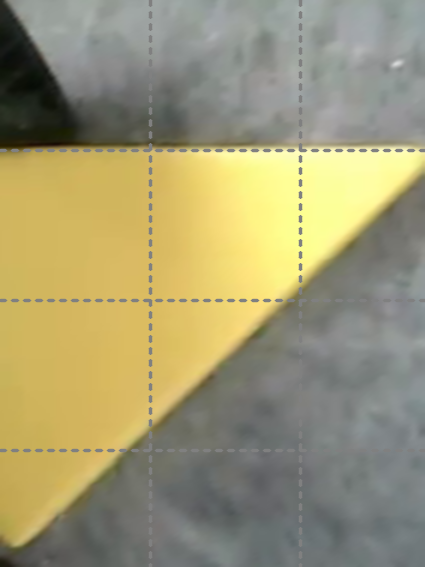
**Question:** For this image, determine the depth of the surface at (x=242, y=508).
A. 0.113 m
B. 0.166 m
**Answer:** A. 0.113 m

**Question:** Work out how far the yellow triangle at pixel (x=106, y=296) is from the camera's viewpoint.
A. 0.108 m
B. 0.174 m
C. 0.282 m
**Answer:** A. 0.108 m

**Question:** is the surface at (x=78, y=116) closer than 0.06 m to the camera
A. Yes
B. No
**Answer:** B. No

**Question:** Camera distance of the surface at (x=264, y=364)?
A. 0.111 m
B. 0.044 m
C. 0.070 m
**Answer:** A. 0.111 m

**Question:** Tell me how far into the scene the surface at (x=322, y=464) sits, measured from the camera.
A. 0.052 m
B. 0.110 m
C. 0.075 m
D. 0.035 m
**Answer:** B. 0.110 m

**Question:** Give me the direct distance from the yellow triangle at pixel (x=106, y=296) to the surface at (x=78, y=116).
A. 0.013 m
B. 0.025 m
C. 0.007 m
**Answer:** B. 0.025 m

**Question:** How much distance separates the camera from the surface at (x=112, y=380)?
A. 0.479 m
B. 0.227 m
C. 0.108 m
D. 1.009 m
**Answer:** C. 0.108 m

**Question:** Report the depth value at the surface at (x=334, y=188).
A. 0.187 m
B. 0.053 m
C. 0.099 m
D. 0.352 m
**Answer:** C. 0.099 m

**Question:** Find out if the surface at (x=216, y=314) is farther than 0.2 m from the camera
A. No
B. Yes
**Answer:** A. No

